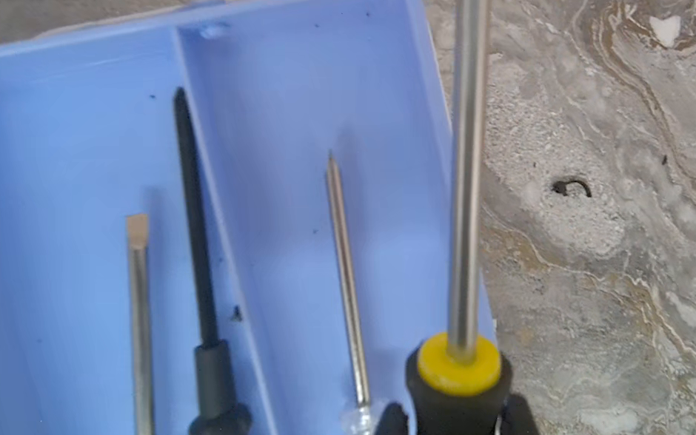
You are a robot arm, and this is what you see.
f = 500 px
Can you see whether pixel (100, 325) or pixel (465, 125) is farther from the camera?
pixel (100, 325)
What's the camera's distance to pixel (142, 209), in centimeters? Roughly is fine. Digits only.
15
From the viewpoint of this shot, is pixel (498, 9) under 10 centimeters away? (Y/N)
N.
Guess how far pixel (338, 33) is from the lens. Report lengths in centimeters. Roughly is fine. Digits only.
15
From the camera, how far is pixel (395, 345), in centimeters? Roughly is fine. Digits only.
16
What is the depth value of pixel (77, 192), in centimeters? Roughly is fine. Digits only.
15
